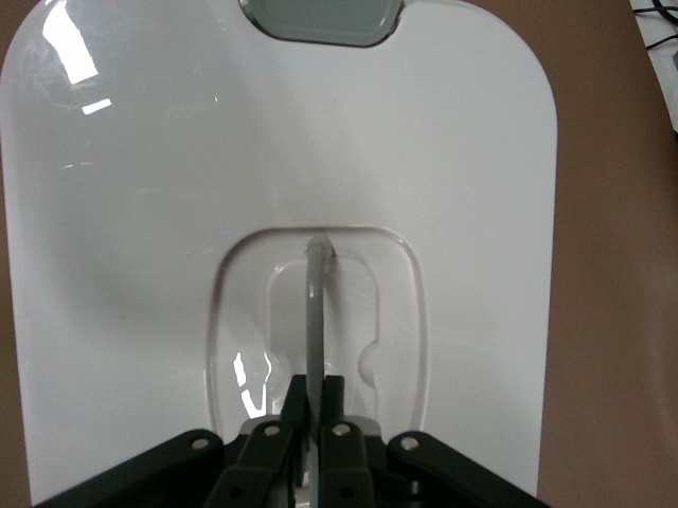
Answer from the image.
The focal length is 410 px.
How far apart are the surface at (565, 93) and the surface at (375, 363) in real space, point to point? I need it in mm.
429 mm
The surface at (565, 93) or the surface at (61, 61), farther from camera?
the surface at (565, 93)
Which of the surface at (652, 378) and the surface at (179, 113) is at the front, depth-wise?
the surface at (179, 113)
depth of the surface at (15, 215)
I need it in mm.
153 mm
